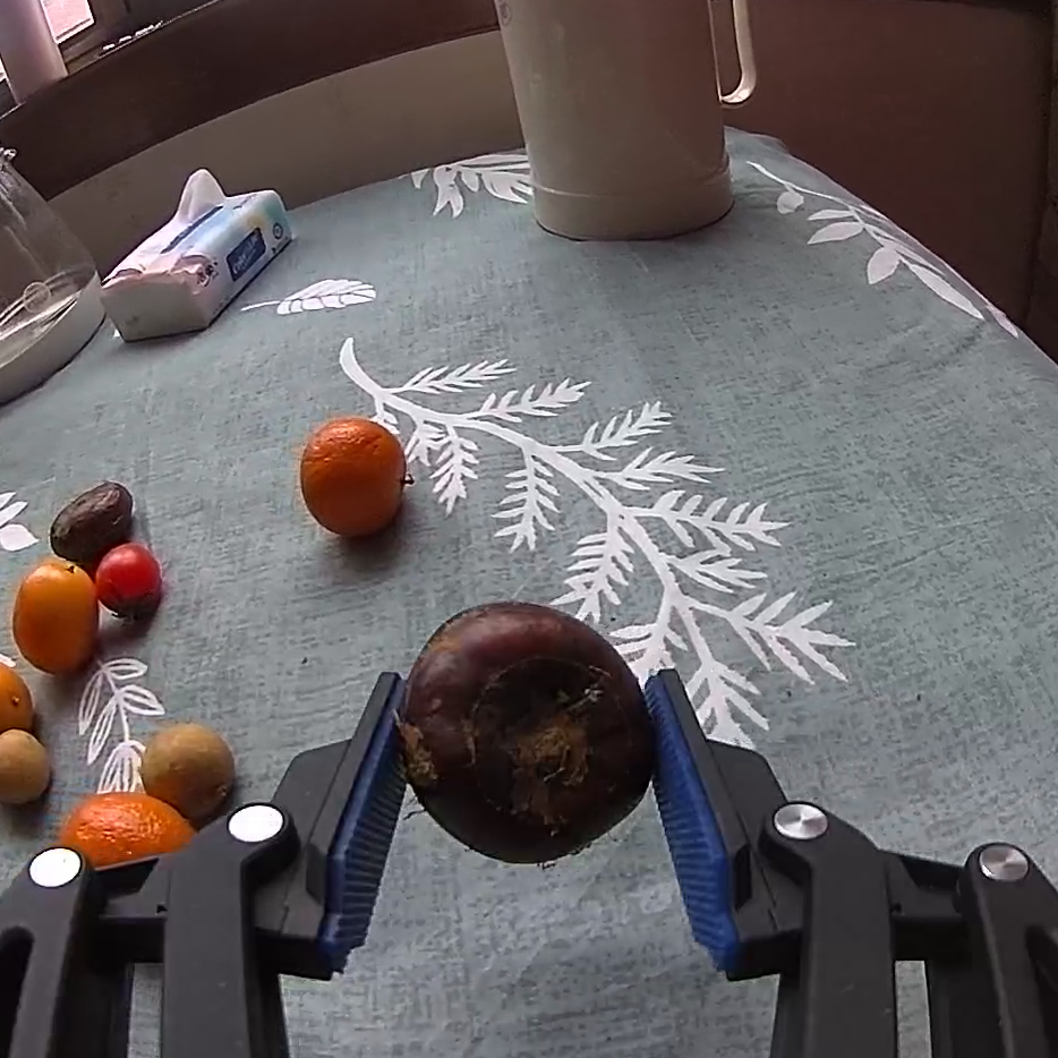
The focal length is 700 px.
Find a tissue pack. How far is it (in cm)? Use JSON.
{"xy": [204, 257], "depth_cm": 39.8}
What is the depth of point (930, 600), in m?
0.171
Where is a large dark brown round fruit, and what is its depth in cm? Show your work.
Position in the image: (525, 717)
Edges: (420, 798), (623, 662)
Span in the image = √((623 − 420)² + (798 − 662)²) = 244 px
Real span ≈ 3.8 cm
Depth = focal length × real span / span in the image = 700 × 3.8 / 244 = 10.9 cm
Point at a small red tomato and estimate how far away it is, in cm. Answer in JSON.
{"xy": [128, 579], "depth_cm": 22.5}
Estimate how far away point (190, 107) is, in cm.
52.7
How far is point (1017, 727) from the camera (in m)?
0.136
